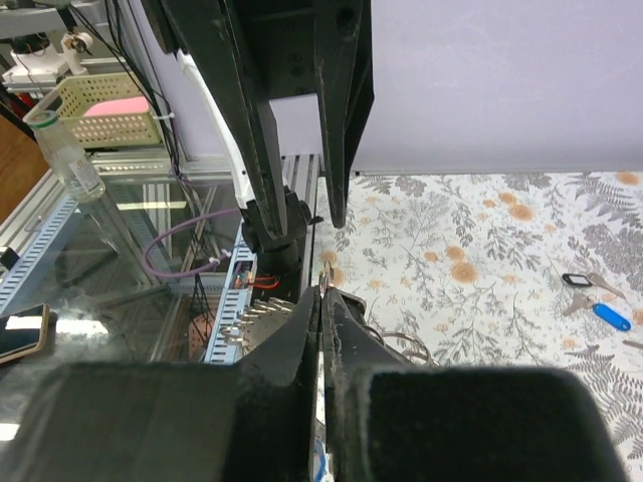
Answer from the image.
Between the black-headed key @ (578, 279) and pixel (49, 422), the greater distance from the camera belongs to the black-headed key @ (578, 279).
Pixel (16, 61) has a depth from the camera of 116.8cm.
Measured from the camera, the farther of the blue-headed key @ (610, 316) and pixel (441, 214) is pixel (441, 214).
